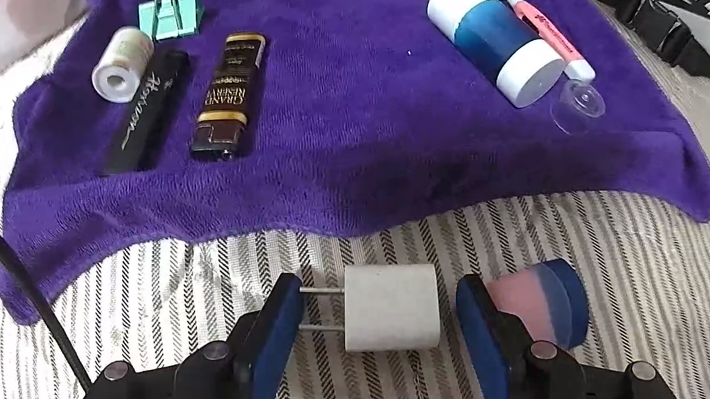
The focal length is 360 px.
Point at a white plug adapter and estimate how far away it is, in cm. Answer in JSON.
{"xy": [392, 316], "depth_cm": 9.8}
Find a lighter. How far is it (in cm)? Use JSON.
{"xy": [227, 95], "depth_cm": 14.5}
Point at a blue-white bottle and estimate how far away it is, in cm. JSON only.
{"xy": [494, 43], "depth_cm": 15.5}
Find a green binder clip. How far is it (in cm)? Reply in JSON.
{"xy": [172, 11], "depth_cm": 16.9}
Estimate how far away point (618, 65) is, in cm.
17.2
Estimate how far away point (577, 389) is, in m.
0.060
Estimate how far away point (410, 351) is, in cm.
11.7
